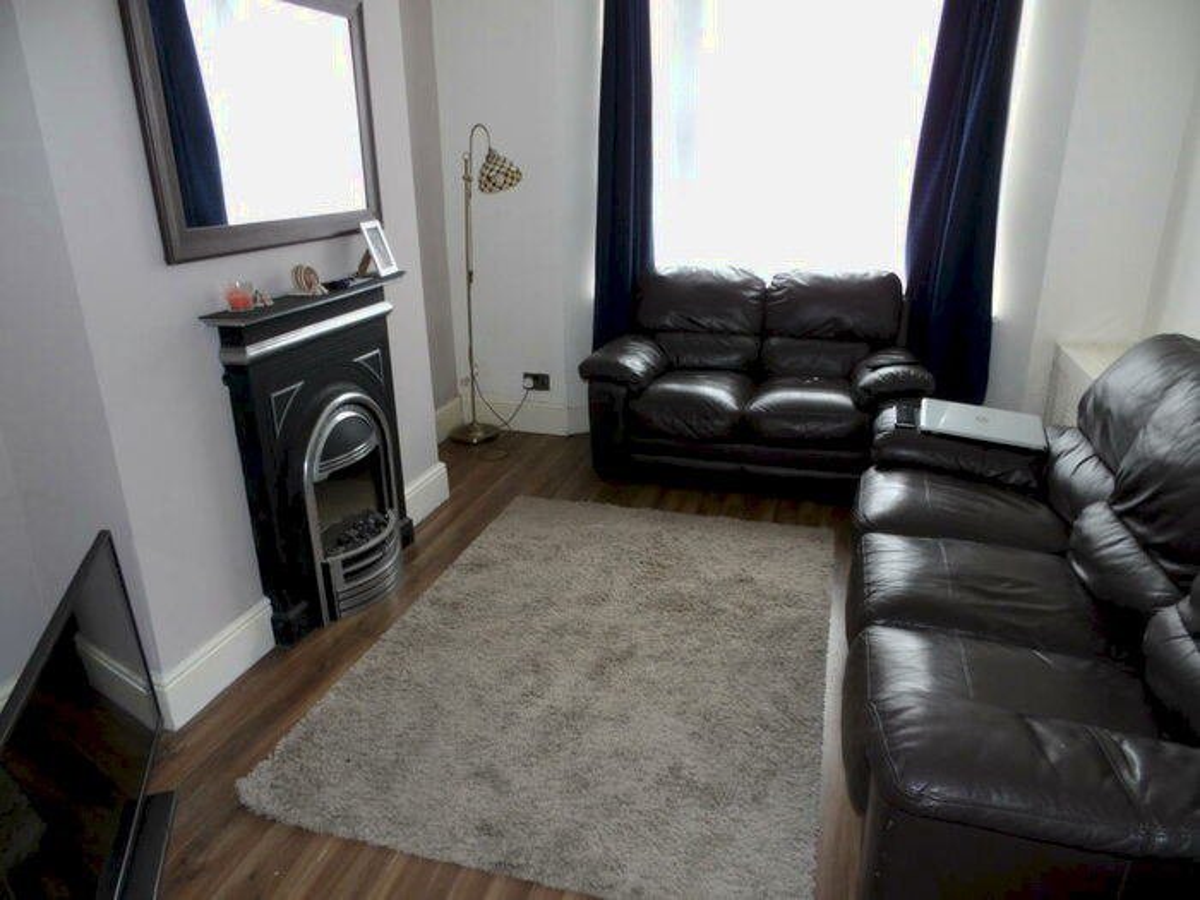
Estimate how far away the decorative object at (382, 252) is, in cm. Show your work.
Edge pixels: (368, 219), (388, 277)
Real span ≈ 21.5 cm
Apparent span = √((388 − 368)² + (277 − 219)²) = 61 px
Focal length ≈ 830 px
Distance from the camera = focal length × real span ÷ apparent span = 830 × 21.5 ÷ 61 = 292.5 cm
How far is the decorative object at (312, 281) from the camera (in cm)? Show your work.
Edge pixels: (292, 282), (324, 283)
Real span ≈ 9.6 cm
Apparent span = √((324 − 292)² + (283 − 282)²) = 32 px
Distance from the camera = focal length × real span ÷ apparent span = 830 × 9.6 ÷ 32 = 249.0 cm
